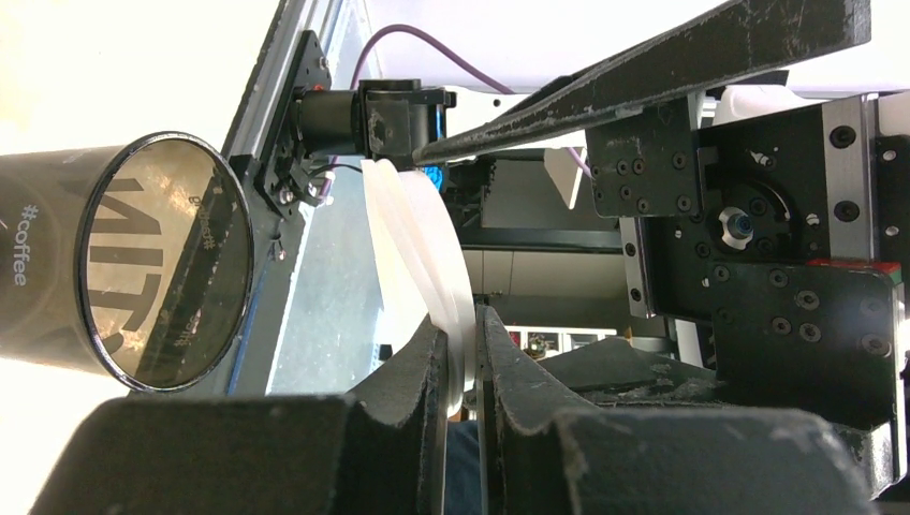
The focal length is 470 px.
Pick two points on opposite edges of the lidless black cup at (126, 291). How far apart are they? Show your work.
Actual size ≈ 6.9 cm
Endpoints: (126, 145), (126, 384)
Size in the image = 384 − 145 = 239 px
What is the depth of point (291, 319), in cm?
45.5
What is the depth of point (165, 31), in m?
0.275
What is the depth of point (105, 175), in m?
0.124
